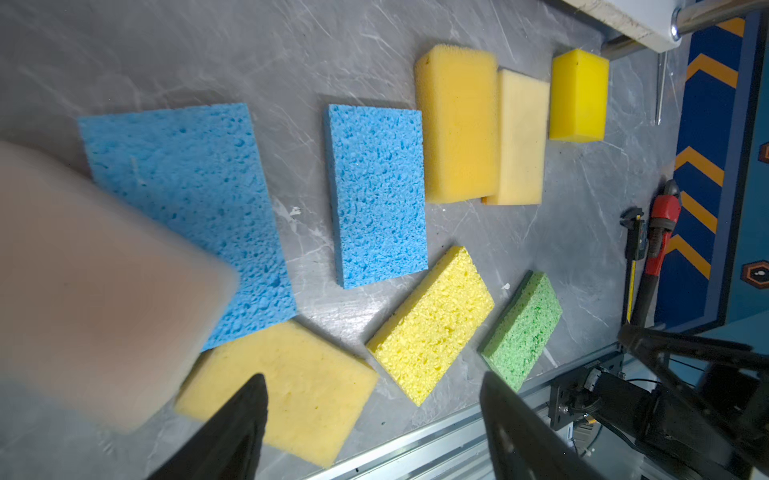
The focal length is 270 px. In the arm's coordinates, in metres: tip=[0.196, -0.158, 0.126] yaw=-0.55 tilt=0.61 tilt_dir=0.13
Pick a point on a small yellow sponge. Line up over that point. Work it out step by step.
Small yellow sponge: pixel (417, 344)
Spot straight below the gripper: (295, 296)
Gap right in the picture ≈ 0.097 m
Gap up in the picture ≈ -0.049 m
Picture right, in the arm's axes = (cos(yaw), sin(yaw)) = (cos(-0.55), sin(-0.55)) = (0.853, -0.523)
Picture up, in the arm's axes = (-sin(yaw), cos(yaw)) = (0.523, 0.853)
Move = gap right × picture right + gap up × picture up = 0.097 × (0.853, -0.523) + (-0.049) × (0.523, 0.853) = (0.057, -0.093) m
Target = tip + move = (0.196, -0.158) + (0.057, -0.093) = (0.253, -0.251) m
Distance to move = √(0.057² + (-0.093)²) = 0.109 m
Lined up before moving (within 0.02 m)? 0.109 ≥ 0.02, so no
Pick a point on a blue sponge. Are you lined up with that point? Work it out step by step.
Blue sponge: pixel (375, 159)
Spot straight below the gripper: (295, 296)
Gap right in the picture ≈ 0.055 m
Gap up in the picture ≈ 0.094 m
Picture right, in the arm's axes = (cos(yaw), sin(yaw)) = (cos(-0.55), sin(-0.55)) = (0.853, -0.523)
Picture up, in the arm's axes = (-sin(yaw), cos(yaw)) = (0.523, 0.853)
Move = gap right × picture right + gap up × picture up = 0.055 × (0.853, -0.523) + 0.094 × (0.523, 0.853) = (0.096, 0.051) m
Target = tip + move = (0.196, -0.158) + (0.096, 0.051) = (0.292, -0.107) m
Distance to move = √(0.096² + 0.051²) = 0.109 m
Lined up (within 0.02 m)? 0.109 ≥ 0.02, so no
